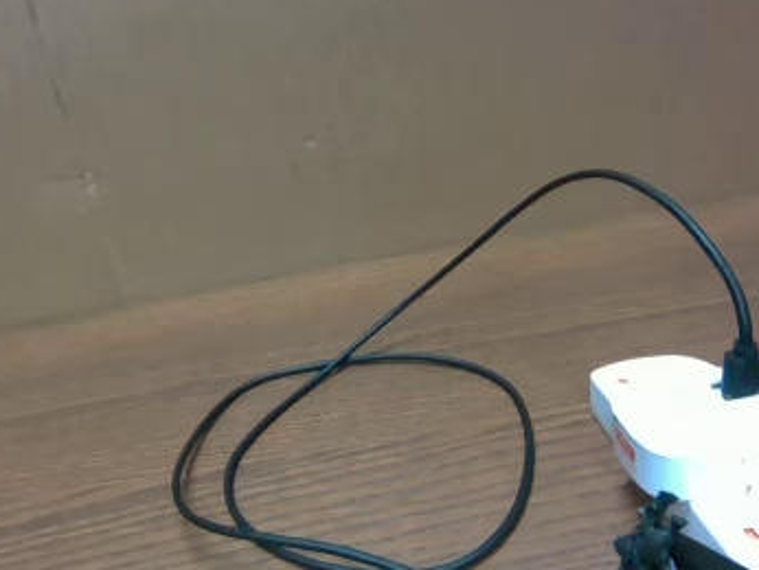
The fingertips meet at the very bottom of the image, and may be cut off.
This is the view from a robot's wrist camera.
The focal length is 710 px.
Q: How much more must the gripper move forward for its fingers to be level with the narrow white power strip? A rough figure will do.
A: About 16 cm, forward only.
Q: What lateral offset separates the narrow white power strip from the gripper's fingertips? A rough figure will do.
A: 17 cm to the right.
